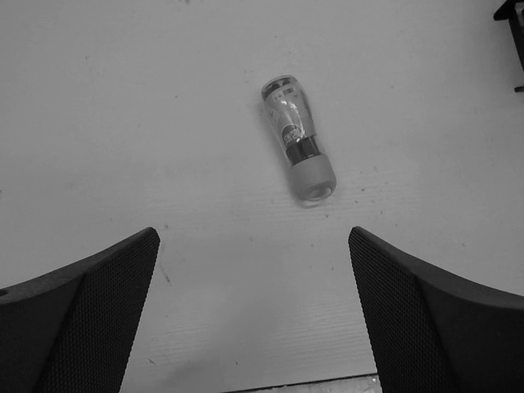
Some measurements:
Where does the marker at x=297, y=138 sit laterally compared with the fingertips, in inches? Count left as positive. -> -1.6
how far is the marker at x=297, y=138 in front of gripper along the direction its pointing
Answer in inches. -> 7.2
